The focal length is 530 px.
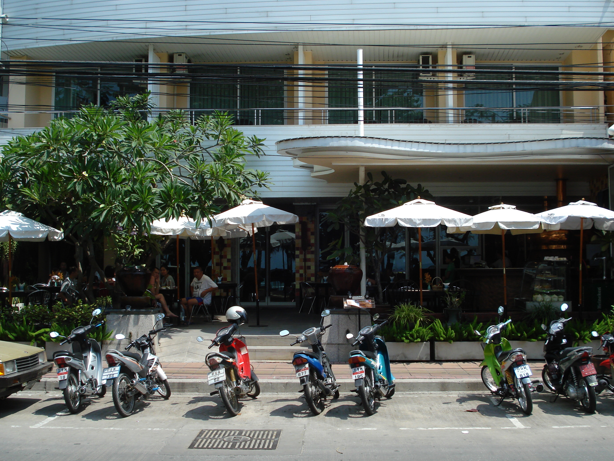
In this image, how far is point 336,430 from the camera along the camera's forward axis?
6.35 m

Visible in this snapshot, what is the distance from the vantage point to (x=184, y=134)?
13.5 metres

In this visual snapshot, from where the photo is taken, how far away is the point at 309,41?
14.9 metres

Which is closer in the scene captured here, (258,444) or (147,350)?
(258,444)

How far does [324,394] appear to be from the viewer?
698cm

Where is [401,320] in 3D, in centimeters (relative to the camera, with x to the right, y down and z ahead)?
(173, 164, 963)

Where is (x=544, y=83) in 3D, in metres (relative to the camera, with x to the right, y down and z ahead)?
(4.03, -2.49, 8.90)

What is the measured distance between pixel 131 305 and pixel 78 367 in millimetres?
3764

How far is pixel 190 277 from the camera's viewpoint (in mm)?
16967

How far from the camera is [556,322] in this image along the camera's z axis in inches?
289

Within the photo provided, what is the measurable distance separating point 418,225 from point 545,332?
9.51 ft

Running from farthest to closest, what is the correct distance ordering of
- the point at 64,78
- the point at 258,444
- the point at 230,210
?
the point at 64,78
the point at 230,210
the point at 258,444

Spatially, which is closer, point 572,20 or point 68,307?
point 68,307

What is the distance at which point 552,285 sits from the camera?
10588mm

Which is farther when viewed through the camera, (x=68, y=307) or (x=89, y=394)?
(x=68, y=307)

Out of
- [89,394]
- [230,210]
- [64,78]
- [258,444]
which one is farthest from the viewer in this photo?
[64,78]

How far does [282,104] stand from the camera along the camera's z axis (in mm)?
15759

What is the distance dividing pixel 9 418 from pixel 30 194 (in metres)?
4.69

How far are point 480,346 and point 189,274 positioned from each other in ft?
33.3

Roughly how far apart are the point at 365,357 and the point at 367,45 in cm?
1072

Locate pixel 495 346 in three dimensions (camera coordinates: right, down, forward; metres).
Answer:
(2.71, 1.66, 7.59)

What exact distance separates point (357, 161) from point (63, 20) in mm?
9741

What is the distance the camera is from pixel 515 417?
674cm
